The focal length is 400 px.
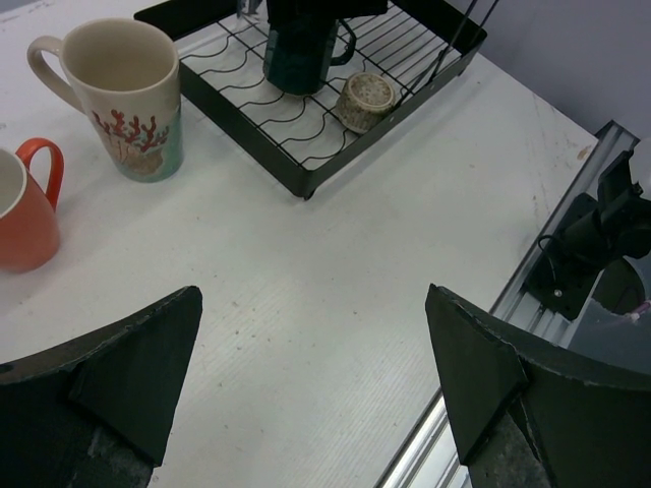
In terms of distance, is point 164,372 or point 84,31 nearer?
point 164,372

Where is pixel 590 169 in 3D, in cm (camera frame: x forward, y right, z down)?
(60.0, 39.5, -11.9)

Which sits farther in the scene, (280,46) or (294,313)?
(280,46)

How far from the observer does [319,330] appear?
1.332 ft

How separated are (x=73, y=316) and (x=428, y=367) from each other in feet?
1.144

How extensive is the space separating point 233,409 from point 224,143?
303 millimetres

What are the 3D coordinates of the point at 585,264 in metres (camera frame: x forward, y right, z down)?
(0.476, 0.307, 0.021)

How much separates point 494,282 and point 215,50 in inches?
18.54

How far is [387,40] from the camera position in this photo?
623mm

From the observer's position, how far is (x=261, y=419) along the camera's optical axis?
359mm

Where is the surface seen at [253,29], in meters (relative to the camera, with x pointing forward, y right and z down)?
(0.556, -0.110, -0.307)

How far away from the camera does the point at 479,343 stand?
0.334ft

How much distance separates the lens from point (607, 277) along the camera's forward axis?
513mm

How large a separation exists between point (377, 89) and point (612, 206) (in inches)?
11.46

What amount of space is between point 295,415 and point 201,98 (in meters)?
0.360

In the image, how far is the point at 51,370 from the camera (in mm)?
71

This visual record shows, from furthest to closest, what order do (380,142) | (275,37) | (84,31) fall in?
(380,142) > (275,37) > (84,31)

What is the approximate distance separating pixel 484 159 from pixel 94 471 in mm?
578

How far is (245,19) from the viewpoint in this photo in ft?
1.772

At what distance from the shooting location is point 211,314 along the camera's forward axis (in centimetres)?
39.0

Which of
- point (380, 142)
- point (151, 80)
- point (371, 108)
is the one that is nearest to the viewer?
point (151, 80)

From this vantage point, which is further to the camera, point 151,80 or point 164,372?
point 151,80

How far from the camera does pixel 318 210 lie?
0.469 m
